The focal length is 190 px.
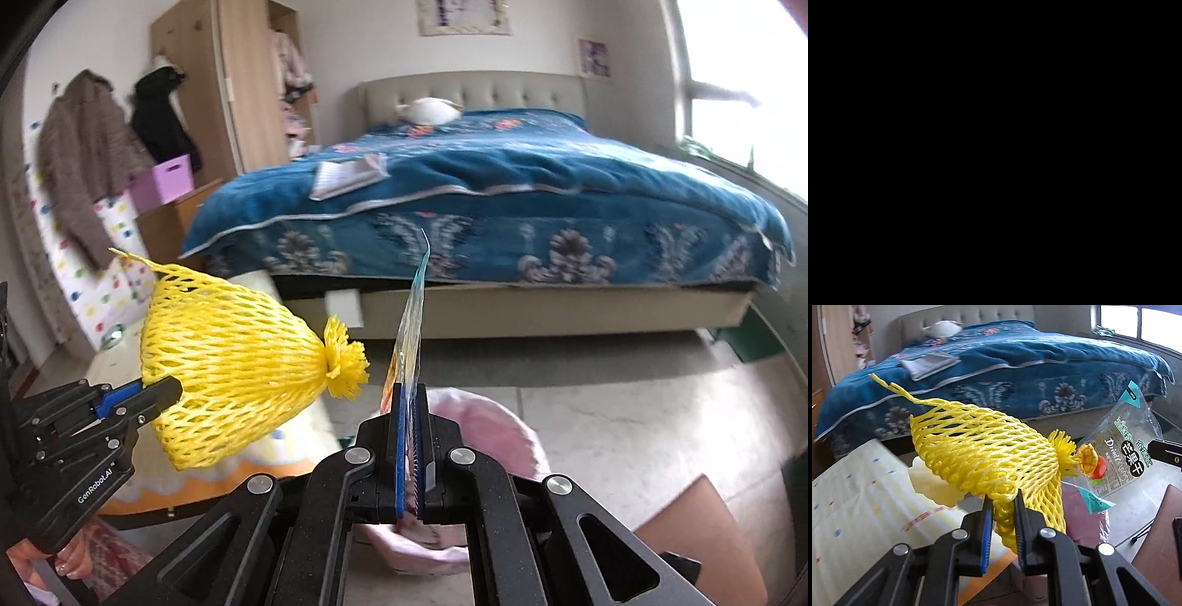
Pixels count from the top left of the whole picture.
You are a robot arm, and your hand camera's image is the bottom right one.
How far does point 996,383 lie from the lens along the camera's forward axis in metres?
0.56

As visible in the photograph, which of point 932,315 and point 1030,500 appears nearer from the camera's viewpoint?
point 1030,500

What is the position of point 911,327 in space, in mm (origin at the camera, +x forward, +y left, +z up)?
(1719, 1041, 1529)

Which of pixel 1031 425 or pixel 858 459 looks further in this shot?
pixel 1031 425

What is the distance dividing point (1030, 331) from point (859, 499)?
2106mm

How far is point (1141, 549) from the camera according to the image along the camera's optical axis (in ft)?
0.95

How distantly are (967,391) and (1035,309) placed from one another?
2382 mm

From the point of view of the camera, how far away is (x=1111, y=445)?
175 millimetres

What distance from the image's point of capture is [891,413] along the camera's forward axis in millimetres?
518

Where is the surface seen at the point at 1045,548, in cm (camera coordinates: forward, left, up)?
(6.9, -2.0, -3.8)

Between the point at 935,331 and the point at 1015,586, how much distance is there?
2.14 m

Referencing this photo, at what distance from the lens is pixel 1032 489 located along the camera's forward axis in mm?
125

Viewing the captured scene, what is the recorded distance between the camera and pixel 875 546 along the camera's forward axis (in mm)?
206

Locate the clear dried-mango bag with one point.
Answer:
[1120,460]

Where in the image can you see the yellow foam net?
[990,457]

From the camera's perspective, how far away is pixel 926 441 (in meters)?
0.11

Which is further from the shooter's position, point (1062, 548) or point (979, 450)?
point (979, 450)

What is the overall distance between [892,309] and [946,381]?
2293 millimetres

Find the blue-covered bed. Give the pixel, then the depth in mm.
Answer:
(1018, 368), 548 mm

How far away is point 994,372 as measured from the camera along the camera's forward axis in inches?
21.15
